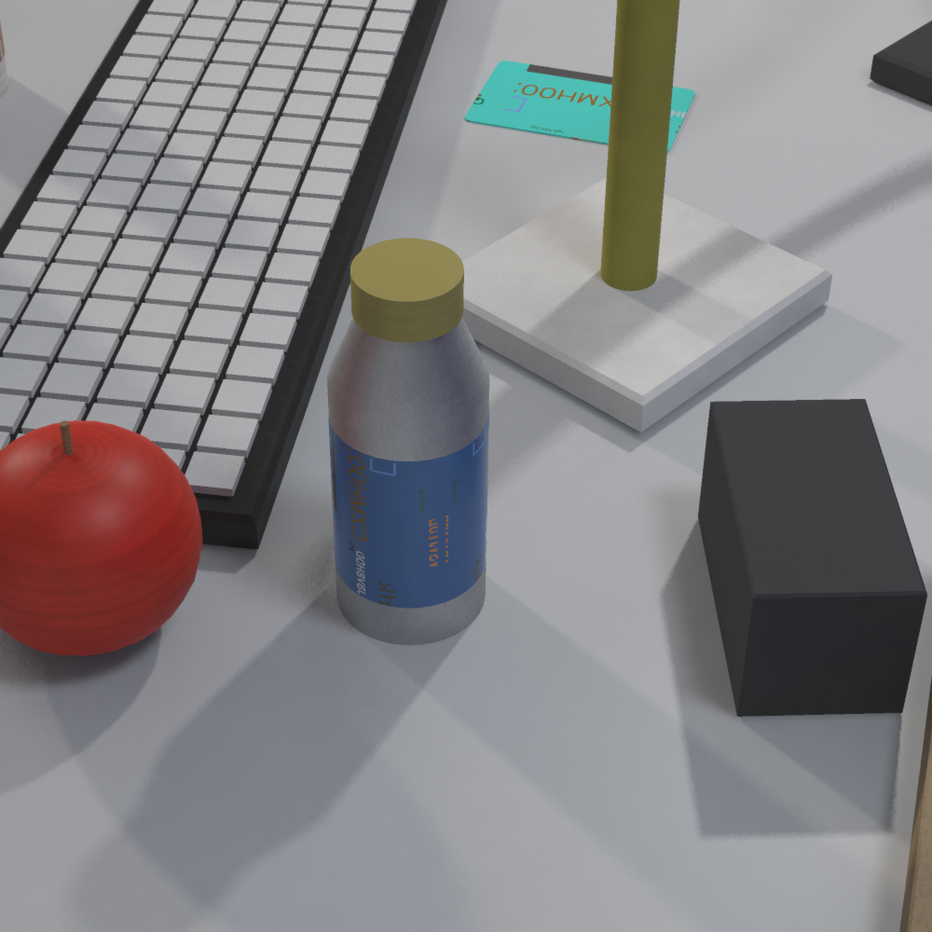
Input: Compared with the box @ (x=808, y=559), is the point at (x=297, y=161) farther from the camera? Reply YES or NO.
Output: YES
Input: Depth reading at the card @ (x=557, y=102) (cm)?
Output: 82.8
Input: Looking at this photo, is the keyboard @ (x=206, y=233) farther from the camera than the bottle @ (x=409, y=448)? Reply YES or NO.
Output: YES
